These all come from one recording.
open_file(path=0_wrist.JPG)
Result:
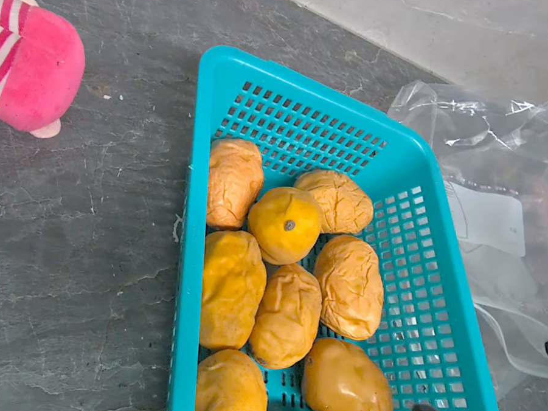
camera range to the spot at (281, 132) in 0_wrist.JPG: 40 cm.
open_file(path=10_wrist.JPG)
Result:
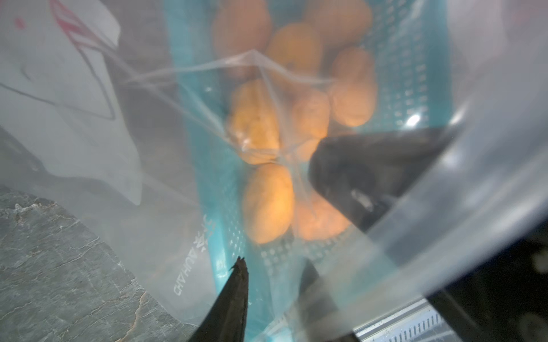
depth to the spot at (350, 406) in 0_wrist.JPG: 34 cm.
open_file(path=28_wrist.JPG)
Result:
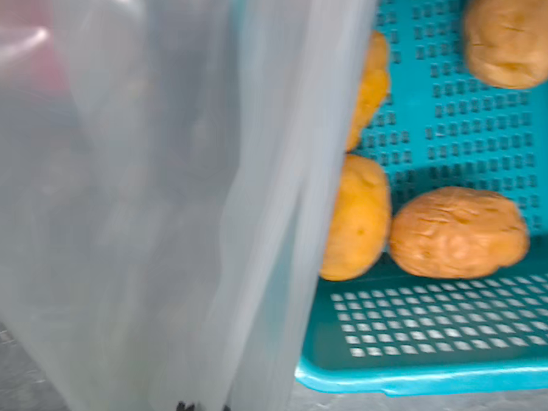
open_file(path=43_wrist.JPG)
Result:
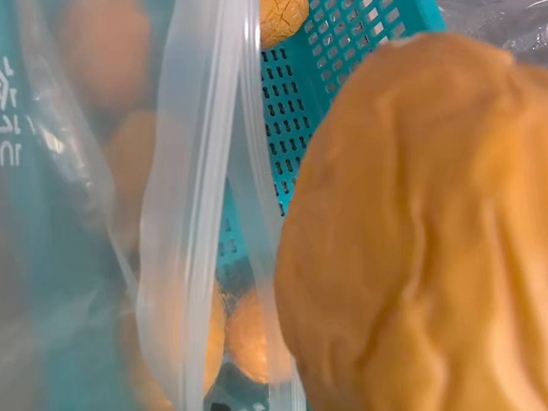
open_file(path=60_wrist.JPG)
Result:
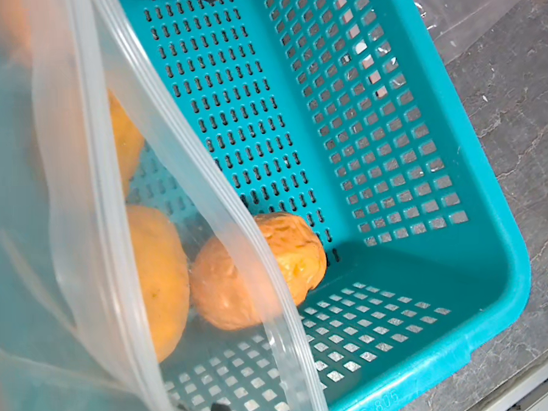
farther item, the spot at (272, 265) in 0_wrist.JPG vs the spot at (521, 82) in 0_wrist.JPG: The spot at (521, 82) in 0_wrist.JPG.
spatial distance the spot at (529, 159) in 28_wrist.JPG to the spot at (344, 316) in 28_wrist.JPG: 19 cm.
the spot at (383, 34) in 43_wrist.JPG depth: 29 cm.
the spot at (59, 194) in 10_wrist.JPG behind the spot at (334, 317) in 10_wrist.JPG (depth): 15 cm.
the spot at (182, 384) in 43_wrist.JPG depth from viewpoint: 9 cm.
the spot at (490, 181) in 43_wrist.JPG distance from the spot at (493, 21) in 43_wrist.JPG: 42 cm.
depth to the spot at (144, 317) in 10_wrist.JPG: 23 cm.
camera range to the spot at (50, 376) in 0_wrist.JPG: 26 cm.
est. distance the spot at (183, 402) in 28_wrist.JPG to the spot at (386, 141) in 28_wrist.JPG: 30 cm.
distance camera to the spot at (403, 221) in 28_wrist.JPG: 32 cm.
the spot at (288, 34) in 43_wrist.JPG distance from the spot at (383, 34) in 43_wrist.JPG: 7 cm.
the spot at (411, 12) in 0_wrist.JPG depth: 70 cm.
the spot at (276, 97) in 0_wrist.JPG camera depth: 38 cm.
